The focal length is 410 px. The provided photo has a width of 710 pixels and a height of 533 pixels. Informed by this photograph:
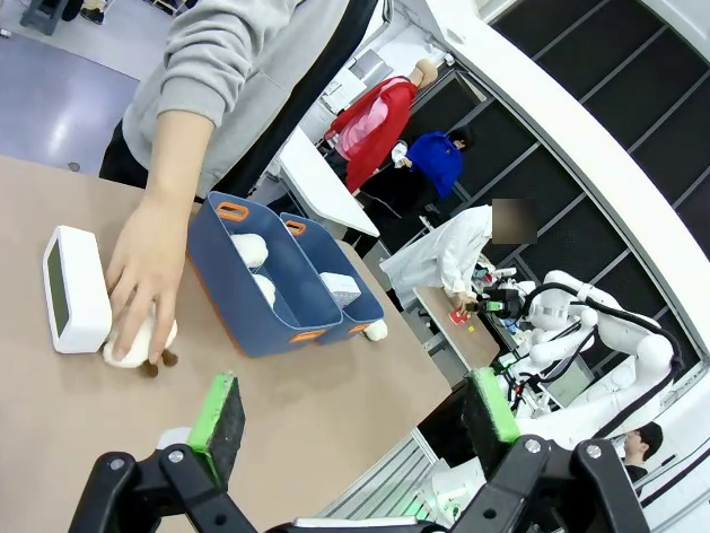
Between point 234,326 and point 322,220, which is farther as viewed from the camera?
point 322,220

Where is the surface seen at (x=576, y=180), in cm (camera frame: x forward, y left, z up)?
(382.6, -233.1, 91.6)

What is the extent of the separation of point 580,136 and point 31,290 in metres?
4.445

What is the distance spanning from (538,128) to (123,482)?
455.2 centimetres

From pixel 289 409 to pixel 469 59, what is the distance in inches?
182.27

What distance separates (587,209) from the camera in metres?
3.792

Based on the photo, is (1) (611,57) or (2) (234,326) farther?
(1) (611,57)

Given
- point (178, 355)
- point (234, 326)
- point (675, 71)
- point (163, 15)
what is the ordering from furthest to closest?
point (163, 15), point (675, 71), point (234, 326), point (178, 355)

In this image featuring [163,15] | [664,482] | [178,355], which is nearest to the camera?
[178,355]

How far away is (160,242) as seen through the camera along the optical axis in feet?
1.362

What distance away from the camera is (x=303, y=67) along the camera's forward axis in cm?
72.4

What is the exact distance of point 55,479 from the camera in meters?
0.258

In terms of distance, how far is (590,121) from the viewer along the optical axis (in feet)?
11.671

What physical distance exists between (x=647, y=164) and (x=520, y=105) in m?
1.486

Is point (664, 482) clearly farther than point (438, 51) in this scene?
No

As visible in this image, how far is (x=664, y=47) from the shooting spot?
9.995 ft

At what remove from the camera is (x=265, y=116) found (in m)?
0.776

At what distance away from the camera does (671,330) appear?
329.3cm

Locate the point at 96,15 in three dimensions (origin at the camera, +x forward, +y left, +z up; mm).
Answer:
(2321, 2034, 1984)

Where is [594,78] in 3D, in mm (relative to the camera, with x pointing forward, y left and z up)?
(3493, -2524, 1995)

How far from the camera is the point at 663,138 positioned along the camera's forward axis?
317.6 centimetres

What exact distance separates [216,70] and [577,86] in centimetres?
434.0

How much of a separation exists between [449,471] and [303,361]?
1.997 feet
